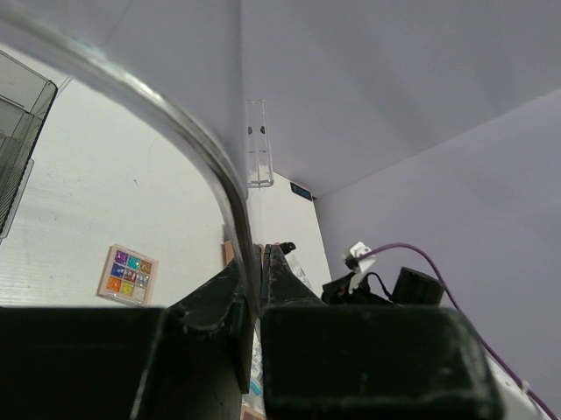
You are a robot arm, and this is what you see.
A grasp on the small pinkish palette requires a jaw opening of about 2.8 inches.
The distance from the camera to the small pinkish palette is 18.6 inches.
